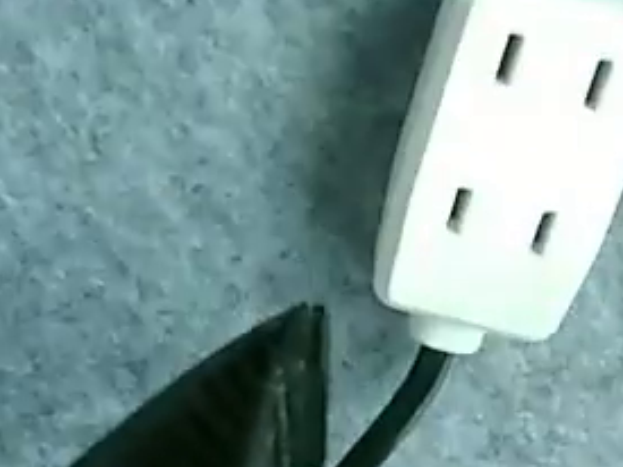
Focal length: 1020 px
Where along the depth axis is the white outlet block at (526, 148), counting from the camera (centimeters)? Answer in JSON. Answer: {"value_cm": 13}
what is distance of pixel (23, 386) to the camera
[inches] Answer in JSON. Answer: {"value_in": 7}
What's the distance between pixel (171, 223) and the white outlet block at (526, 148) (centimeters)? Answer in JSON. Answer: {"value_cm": 6}
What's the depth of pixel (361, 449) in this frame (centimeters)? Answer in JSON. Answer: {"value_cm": 17}
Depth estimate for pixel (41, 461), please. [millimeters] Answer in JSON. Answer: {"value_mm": 175}
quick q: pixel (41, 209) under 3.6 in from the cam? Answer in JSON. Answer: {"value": false}
